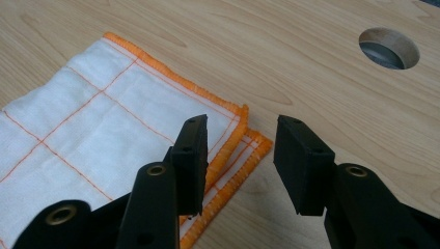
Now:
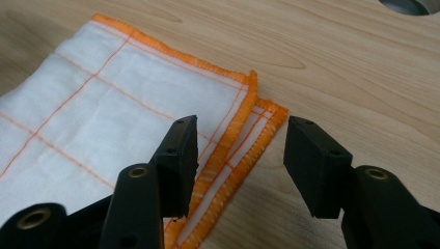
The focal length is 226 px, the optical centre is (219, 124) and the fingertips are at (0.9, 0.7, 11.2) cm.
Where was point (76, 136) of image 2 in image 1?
[79, 146]
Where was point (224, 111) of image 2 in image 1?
[216, 138]
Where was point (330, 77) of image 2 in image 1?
[313, 115]
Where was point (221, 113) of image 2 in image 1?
[213, 140]
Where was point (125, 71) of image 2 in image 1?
[130, 90]
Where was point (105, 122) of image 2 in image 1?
[107, 137]
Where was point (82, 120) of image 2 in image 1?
[86, 132]
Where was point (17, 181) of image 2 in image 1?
[19, 183]
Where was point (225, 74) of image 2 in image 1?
[221, 103]
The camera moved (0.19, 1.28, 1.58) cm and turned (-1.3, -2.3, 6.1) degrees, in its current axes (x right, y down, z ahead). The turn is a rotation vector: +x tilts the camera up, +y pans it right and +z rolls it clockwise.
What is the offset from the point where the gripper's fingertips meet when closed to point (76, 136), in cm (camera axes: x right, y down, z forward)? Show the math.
Match in image 1: (79, 146)
Lens distortion: small
Corrected for the turn = (79, 146) rotated by (1.3, 2.3, -6.1) degrees = (94, 154)
Shift in x = 94 - 76 = 18 px
Pixels from centre = 94 - 219 = -125 px
Depth = (focal length * move right - pixels from centre * move ahead) / shift = (226 * 0.19 - (-125) * 1.58) / 18 = (42.94 - (-197.5)) / 18 = 240.44 / 18 = 13.4 cm
Right of the camera = (x - centre x) * depth / focal length = (76 - 219) * 13.4 / 226 = -8.5 cm
Down from the camera = (y - centre y) * depth / focal length = (136 - 124) * 13.4 / 226 = 0.7 cm
From the fingertips = (right, down, depth) - fingertips = (-8.5, 0.7, 13.4) - (0.9, 0.7, 11.2) = (-9.4, 0.0, 2.2) cm
Between the fingers? no
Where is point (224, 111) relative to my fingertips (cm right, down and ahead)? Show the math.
Match in image 1: (216, 138)
Lens distortion: small
Corrected for the turn = (216, 138) rotated by (1.3, 2.3, -6.1) degrees = (226, 133)
Shift in y = 133 - 111 = 22 px
Pixels from centre = 133 - 124 = 9 px
Depth = (focal length * move down - pixels from centre * move ahead) / shift = (226 * 1.28 - 9 * 1.58) / 22 = (289.28 - 14.22) / 22 = 275.06 / 22 = 12.5 cm
Right of the camera = (x - centre x) * depth / focal length = (224 - 219) * 12.5 / 226 = 0.3 cm
Down from the camera = (y - centre y) * depth / focal length = (111 - 124) * 12.5 / 226 = -0.7 cm
From the fingertips = (right, down, depth) - fingertips = (0.3, -0.7, 12.5) - (0.9, 0.7, 11.2) = (-0.6, -1.4, 1.3) cm
Between the fingers? no
